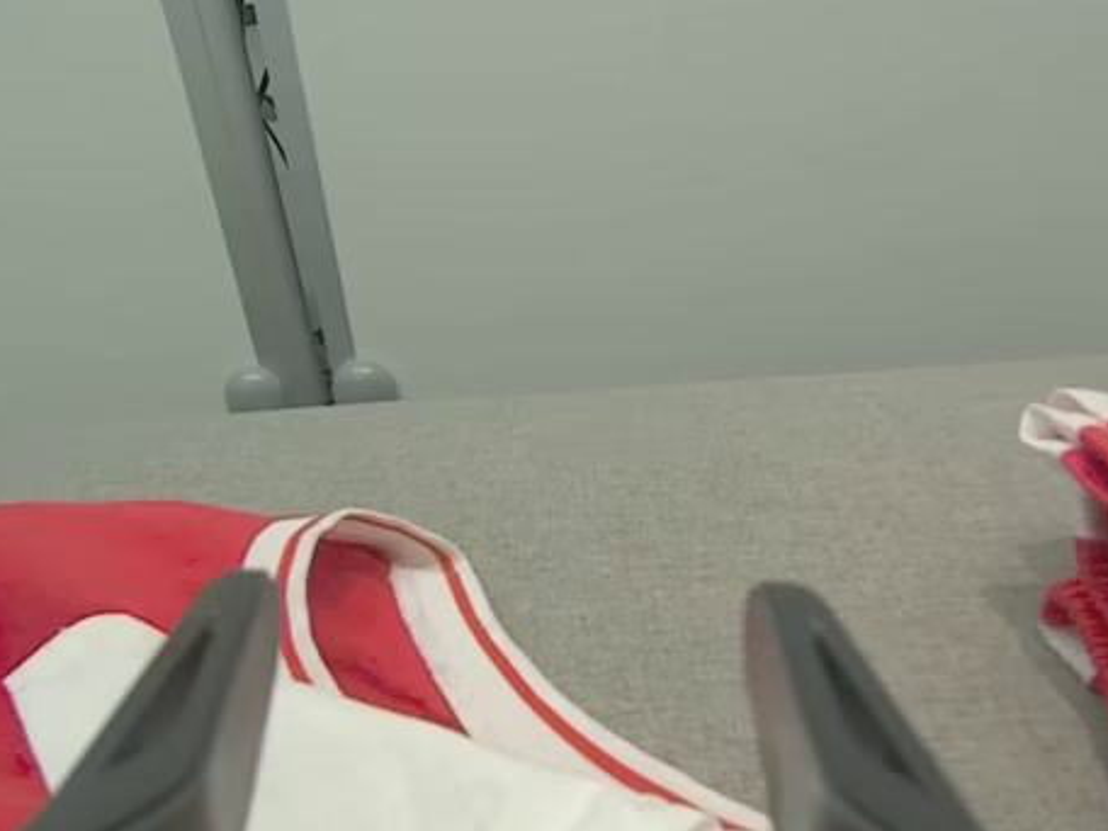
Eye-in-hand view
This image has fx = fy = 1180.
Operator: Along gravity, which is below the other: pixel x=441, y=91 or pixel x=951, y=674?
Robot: The one that's lower is pixel x=951, y=674.
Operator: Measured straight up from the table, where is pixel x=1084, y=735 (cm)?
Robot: Pixel x=1084, y=735 is 0.0 cm above the table.
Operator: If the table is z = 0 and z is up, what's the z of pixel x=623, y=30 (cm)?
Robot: Pixel x=623, y=30 is 4.4 cm above the table.
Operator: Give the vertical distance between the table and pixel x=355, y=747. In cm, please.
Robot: Relative to the table, the height of pixel x=355, y=747 is 3.3 cm.
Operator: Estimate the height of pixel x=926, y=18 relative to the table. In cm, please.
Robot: Measured up from the table, pixel x=926, y=18 is at 3.9 cm.
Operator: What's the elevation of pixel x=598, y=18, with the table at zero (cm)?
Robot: Relative to the table, the height of pixel x=598, y=18 is 5.1 cm.
